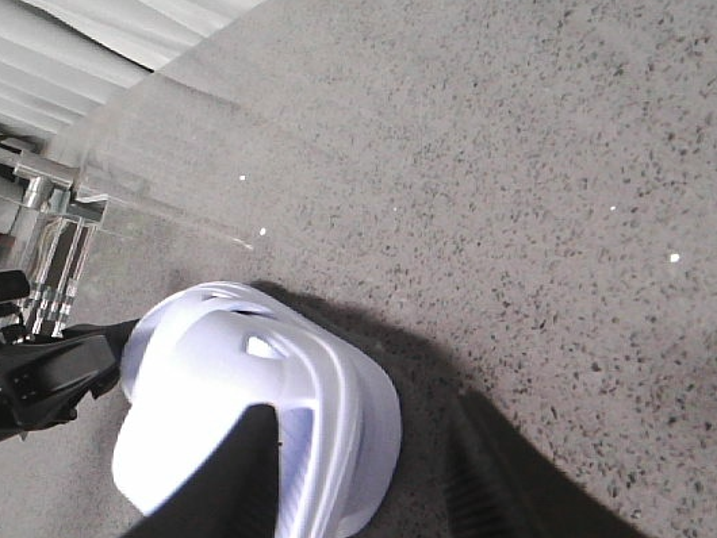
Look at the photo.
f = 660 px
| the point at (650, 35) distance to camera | 25 centimetres |
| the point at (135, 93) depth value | 99 centimetres |
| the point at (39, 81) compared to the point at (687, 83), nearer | the point at (687, 83) |
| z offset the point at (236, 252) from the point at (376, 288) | 16 centimetres |
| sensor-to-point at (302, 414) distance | 24 centimetres |
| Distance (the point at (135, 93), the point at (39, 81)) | 33 centimetres |
